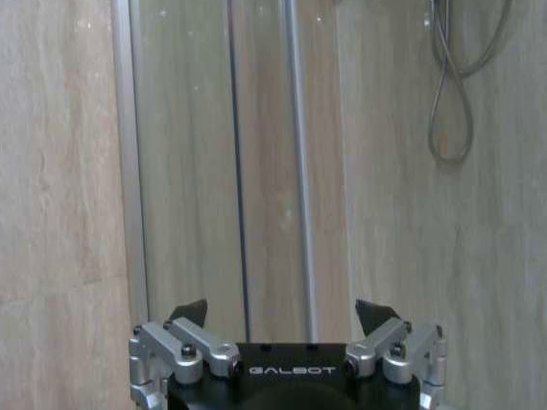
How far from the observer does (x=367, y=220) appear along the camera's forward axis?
1.188m

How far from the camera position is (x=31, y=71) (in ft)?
1.898

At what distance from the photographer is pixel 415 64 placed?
1.055m

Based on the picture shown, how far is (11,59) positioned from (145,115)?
0.239 meters

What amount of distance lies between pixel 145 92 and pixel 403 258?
35.67 inches

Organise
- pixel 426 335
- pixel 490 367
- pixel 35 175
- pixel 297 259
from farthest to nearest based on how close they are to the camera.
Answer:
pixel 490 367, pixel 35 175, pixel 297 259, pixel 426 335

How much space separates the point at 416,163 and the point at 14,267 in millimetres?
1096

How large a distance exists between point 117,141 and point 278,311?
61.0 cm

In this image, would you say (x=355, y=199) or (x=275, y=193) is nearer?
(x=275, y=193)

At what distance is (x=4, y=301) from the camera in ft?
1.798

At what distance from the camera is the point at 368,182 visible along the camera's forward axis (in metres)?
1.184

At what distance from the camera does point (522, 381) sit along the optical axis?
883 millimetres

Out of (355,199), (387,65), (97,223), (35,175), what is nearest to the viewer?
(35,175)

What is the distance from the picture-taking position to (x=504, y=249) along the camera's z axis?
0.901 metres

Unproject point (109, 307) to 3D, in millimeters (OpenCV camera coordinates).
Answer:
(-355, 167, 665)

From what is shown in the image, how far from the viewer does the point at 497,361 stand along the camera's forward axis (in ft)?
3.025

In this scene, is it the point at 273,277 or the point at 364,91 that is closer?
the point at 273,277

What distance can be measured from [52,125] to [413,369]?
0.700m

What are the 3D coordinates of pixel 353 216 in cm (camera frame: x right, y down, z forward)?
(31.2, 3.4, 123.0)

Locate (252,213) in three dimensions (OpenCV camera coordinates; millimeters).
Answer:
(-63, 20, 944)

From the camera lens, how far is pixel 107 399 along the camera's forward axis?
25.97 inches

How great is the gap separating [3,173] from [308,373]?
0.661 metres

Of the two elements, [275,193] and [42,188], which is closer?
[42,188]
